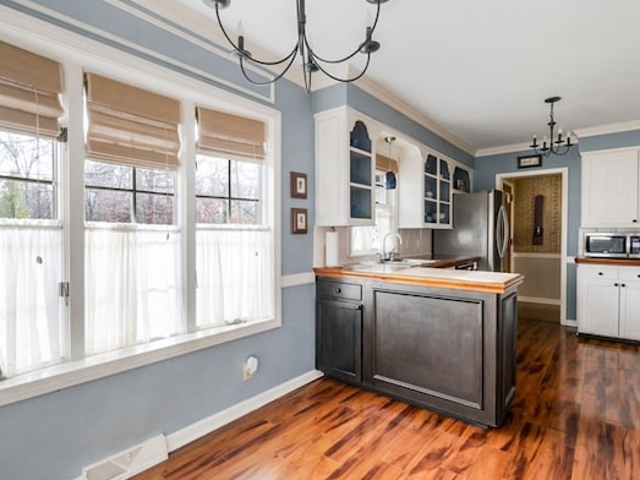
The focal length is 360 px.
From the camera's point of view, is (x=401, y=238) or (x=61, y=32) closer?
(x=61, y=32)

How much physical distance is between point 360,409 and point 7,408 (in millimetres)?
2003

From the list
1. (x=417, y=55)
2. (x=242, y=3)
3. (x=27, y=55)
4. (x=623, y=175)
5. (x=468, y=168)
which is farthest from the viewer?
(x=468, y=168)

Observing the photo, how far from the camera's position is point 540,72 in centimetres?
300

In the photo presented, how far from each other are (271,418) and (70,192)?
185cm

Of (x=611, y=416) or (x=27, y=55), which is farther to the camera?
(x=611, y=416)

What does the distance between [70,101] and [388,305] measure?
7.62ft

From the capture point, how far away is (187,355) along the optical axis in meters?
2.21

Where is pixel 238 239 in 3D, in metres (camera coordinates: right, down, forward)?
(-0.60, 0.00, 2.61)

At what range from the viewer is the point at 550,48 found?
260 cm

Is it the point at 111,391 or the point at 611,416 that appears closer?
the point at 111,391

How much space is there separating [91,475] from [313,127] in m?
2.78

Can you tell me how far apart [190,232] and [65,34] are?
1.16 meters

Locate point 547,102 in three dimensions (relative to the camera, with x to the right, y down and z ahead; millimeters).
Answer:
(2323, -1401, 3636)

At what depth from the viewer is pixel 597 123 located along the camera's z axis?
4333mm

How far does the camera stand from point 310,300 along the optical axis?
10.2ft

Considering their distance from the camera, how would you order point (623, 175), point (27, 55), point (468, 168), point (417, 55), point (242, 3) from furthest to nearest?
point (468, 168) → point (623, 175) → point (417, 55) → point (242, 3) → point (27, 55)

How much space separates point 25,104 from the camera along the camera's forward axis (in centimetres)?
166

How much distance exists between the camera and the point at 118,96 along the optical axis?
1.98 metres

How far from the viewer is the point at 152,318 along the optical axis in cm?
216

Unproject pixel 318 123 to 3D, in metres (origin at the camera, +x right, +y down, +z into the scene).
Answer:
(-0.01, -1.02, 3.11)

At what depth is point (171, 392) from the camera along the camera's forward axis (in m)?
2.12

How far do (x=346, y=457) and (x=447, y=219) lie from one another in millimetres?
3708
